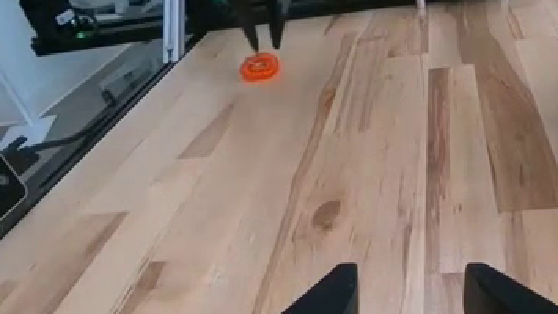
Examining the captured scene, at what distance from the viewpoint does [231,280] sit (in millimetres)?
307

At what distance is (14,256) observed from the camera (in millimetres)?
391

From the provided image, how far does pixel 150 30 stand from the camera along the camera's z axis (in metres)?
0.795

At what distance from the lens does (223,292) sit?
0.299 meters

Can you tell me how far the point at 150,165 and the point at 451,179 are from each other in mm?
257

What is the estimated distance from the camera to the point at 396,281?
10.55 inches

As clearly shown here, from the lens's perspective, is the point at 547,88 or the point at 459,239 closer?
the point at 459,239

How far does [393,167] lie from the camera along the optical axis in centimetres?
36.2

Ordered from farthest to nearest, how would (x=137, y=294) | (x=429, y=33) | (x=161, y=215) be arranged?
(x=429, y=33) > (x=161, y=215) > (x=137, y=294)

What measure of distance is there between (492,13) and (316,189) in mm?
363

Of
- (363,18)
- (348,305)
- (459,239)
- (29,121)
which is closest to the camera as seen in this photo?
(348,305)

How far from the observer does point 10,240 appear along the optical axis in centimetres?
41.2

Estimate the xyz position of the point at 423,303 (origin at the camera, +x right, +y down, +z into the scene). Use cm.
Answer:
(7.4, 7.5, 25.0)

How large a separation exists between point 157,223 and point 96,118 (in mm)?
243

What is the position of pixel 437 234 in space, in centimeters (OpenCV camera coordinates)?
(9.4, 4.6, 29.0)

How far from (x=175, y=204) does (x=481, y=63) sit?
0.306 m

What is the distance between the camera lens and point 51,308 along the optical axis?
331mm

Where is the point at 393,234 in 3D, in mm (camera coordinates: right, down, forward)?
(69, 47, 301)

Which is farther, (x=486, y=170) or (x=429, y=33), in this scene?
(x=429, y=33)

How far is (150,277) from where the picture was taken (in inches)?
12.98

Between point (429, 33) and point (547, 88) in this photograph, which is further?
point (429, 33)

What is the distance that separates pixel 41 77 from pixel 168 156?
1.934m

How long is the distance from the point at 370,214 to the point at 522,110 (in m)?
0.163
